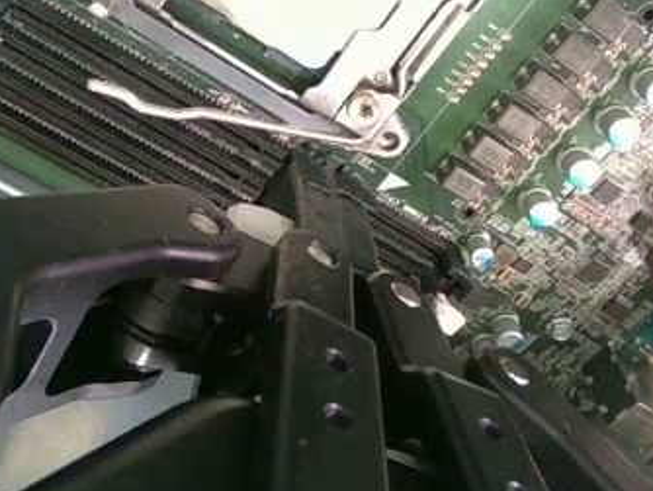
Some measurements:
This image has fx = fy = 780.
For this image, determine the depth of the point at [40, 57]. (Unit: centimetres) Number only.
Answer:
18.4
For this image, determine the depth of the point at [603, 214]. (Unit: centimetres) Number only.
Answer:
22.1
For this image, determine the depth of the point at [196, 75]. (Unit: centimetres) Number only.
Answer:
19.4
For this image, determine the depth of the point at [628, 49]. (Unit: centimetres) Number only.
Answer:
19.5
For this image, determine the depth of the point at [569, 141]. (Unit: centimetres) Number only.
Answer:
20.8
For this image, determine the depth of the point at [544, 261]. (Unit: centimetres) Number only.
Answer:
22.9
